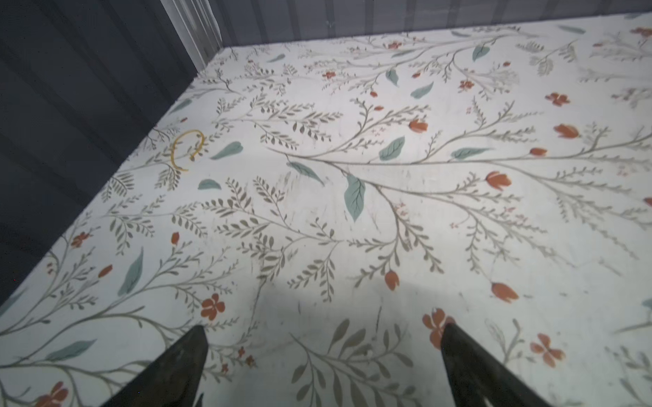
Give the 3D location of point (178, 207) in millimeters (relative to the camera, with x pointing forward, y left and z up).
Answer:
(190, 120, -3)

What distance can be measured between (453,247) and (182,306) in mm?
168

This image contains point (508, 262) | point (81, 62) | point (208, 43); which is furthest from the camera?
point (208, 43)

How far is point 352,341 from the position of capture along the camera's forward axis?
0.401 ft

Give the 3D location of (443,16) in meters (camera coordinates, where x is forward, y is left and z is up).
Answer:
(0.329, -0.162, 0.243)

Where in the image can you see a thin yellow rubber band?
(186,149)

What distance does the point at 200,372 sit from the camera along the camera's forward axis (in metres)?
0.09

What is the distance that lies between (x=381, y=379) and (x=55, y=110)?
35.2 centimetres

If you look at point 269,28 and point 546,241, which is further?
point 269,28

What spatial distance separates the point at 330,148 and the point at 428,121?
0.289 feet

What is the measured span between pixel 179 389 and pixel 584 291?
0.19 metres

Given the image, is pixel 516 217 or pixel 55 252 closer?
pixel 516 217

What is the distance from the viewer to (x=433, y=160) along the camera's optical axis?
18.2cm

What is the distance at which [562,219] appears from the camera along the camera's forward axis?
14.3 centimetres

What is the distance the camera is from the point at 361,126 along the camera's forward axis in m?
0.21

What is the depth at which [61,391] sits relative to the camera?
0.13 m

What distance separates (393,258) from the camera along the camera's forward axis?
0.472ft

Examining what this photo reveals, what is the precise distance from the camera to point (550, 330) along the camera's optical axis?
0.11m
